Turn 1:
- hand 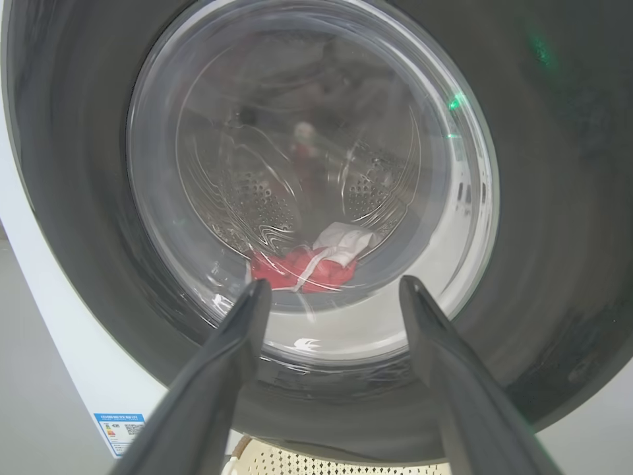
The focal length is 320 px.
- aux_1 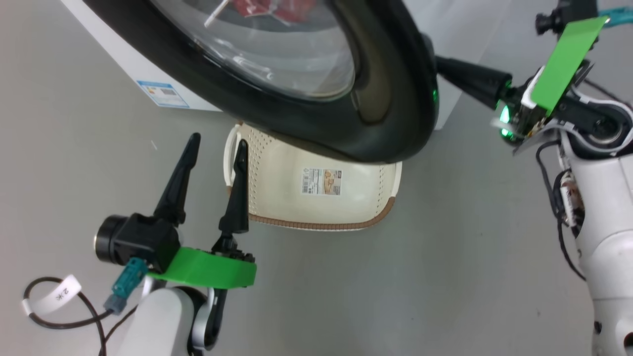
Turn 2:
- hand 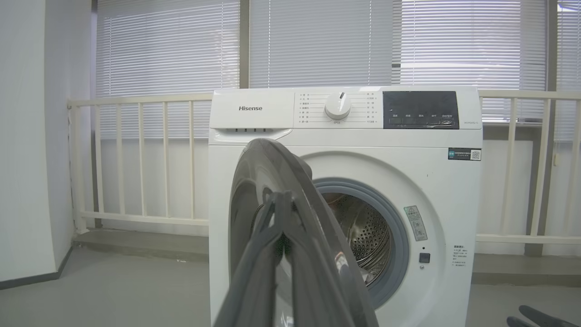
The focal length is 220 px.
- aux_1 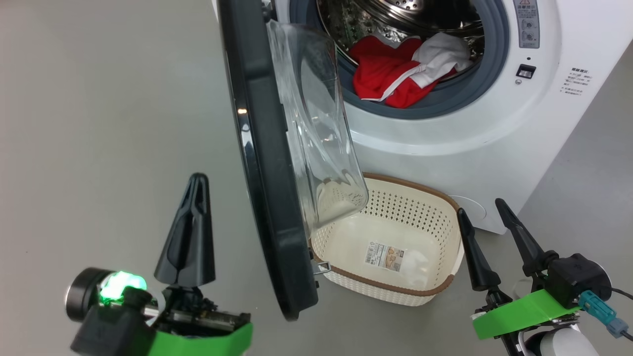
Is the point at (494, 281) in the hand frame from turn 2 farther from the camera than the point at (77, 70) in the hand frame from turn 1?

yes

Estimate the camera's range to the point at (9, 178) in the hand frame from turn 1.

29.9 centimeters

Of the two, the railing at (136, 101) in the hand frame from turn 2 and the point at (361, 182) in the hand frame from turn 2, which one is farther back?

the railing at (136, 101) in the hand frame from turn 2

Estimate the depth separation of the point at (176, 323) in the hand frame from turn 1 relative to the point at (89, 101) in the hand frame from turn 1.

8.7 centimeters

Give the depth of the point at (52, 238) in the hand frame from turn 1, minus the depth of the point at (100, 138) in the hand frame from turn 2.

-92.8 centimeters

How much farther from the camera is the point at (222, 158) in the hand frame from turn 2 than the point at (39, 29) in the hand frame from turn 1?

28.4 centimeters

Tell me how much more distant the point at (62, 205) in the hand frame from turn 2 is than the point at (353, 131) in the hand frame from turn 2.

67.9 centimeters

